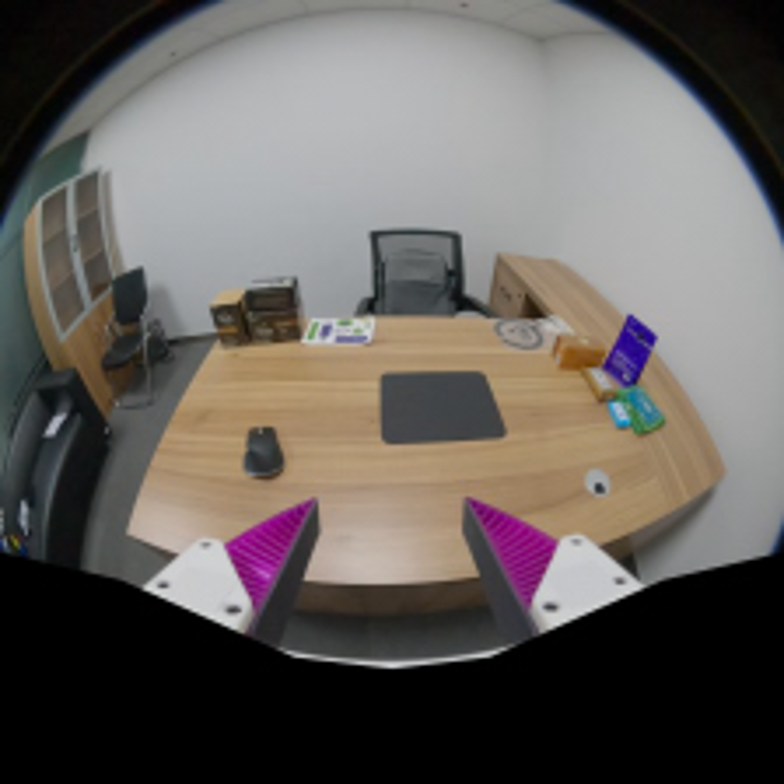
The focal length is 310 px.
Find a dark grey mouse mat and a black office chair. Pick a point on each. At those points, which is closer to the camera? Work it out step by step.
Dark grey mouse mat: at (439, 407), depth ~ 64.9 cm
Black office chair: at (418, 267), depth ~ 121.3 cm
Comparison: 64.9 < 121.3
Closer to the camera: dark grey mouse mat
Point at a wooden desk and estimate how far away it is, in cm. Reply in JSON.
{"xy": [351, 474], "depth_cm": 53.1}
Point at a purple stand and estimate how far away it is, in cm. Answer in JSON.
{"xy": [631, 348], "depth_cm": 67.2}
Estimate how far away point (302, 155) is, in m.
1.35
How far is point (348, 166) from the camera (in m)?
1.43
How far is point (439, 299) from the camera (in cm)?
125.5
